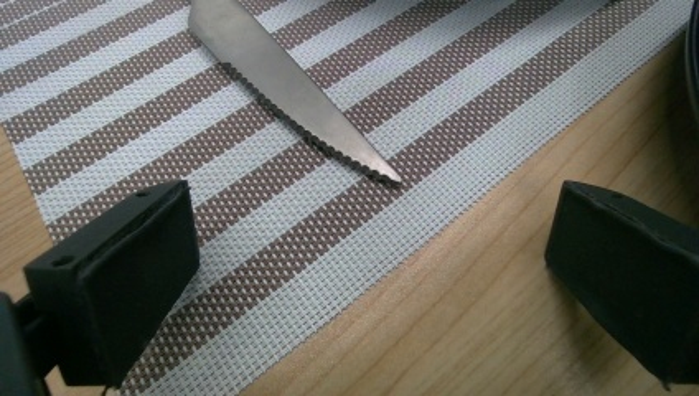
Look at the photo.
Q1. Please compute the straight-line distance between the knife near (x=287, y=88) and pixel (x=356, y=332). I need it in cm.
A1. 7.7 cm

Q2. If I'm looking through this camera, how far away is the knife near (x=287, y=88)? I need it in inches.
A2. 4.6 in

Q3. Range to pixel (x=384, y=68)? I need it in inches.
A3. 4.9 in

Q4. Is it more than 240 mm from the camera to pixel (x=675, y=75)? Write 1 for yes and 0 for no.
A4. 0

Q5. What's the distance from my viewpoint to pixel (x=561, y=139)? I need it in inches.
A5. 4.3 in

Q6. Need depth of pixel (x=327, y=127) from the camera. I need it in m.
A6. 0.110 m

